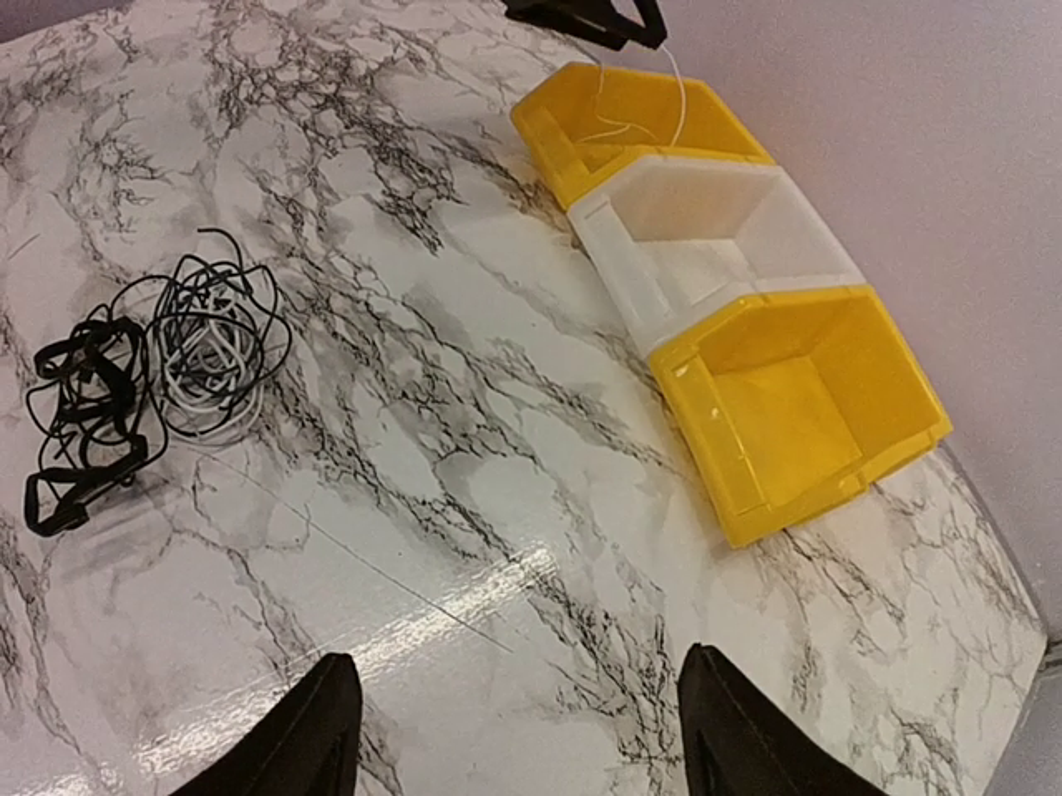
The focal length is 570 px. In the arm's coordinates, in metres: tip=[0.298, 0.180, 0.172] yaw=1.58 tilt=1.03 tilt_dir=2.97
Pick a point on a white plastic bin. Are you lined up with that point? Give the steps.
White plastic bin: at (684, 236)
Spot straight below the gripper: (420, 697)
Gap right in the image: about 0.181 m
Gap up in the image: about 0.322 m
Image right, in the arm's axes = (cos(yaw), sin(yaw)) = (cos(1.58), sin(1.58)) = (-0.009, 1.000)
Image up, in the arm's axes = (-sin(yaw), cos(yaw)) = (-1.000, -0.009)
Move = gap right * image right + gap up * image up = 0.181 * (-0.009, 1.000) + 0.322 * (-1.000, -0.009) = (-0.324, 0.178) m
Target = tip + move = (0.298, 0.180) + (-0.324, 0.178) = (-0.026, 0.358) m
Length of the move = sqrt((-0.324)^2 + 0.178^2) = 0.370 m
Lined up (within 0.02 m)? 0.370 >= 0.02, so no
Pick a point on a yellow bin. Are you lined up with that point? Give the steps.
Yellow bin: at (802, 398)
Spot straight below the gripper: (420, 697)
Gap right in the image: about 0.257 m
Gap up in the image: about 0.188 m
Image right, in the arm's axes = (cos(yaw), sin(yaw)) = (cos(1.58), sin(1.58)) = (-0.009, 1.000)
Image up, in the arm's axes = (-sin(yaw), cos(yaw)) = (-1.000, -0.009)
Move = gap right * image right + gap up * image up = 0.257 * (-0.009, 1.000) + 0.188 * (-1.000, -0.009) = (-0.190, 0.255) m
Target = tip + move = (0.298, 0.180) + (-0.190, 0.255) = (0.108, 0.435) m
Length of the move = sqrt((-0.190)^2 + 0.255^2) = 0.318 m
Lined up (within 0.02 m)? 0.318 >= 0.02, so no
